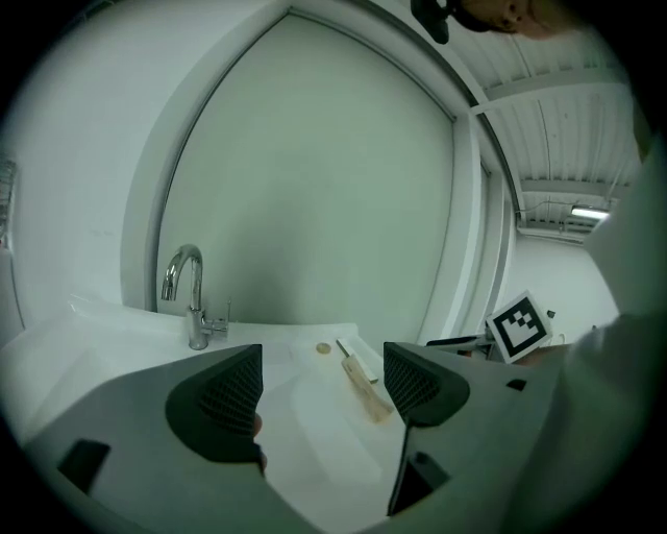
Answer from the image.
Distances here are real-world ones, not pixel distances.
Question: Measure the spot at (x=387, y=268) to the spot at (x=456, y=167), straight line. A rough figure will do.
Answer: 109 centimetres.

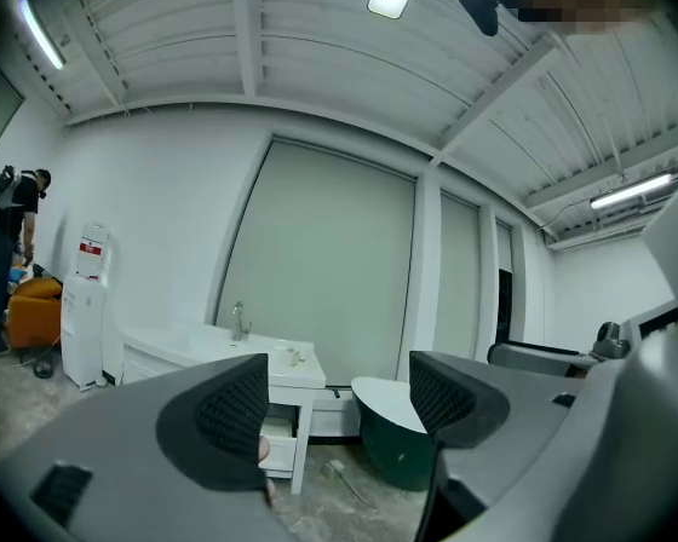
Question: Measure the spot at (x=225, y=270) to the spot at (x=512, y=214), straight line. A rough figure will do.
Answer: 352 centimetres.

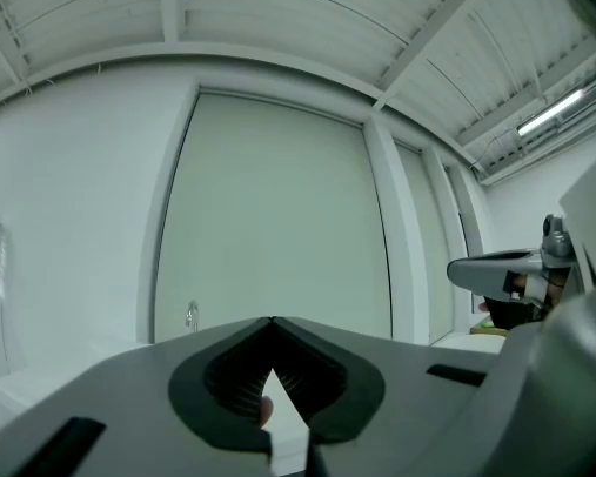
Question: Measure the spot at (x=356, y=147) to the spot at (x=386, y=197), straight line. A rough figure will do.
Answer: 54 centimetres.

